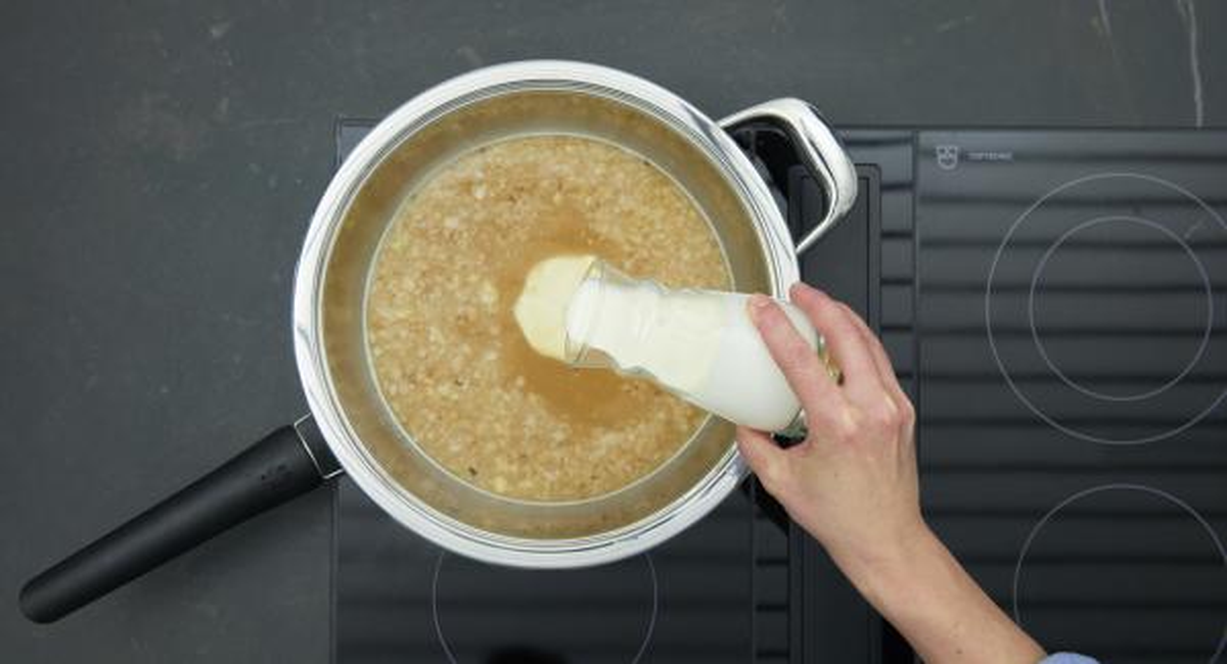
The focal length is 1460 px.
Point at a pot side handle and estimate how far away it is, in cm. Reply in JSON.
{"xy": [187, 519], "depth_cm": 89.2}
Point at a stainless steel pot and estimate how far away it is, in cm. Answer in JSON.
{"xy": [348, 368], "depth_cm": 88.6}
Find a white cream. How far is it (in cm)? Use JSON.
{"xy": [661, 338], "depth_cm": 77.5}
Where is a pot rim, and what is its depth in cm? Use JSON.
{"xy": [326, 240], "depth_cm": 83.7}
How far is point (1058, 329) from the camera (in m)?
0.96
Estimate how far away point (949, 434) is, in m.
0.95
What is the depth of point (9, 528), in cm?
100.2
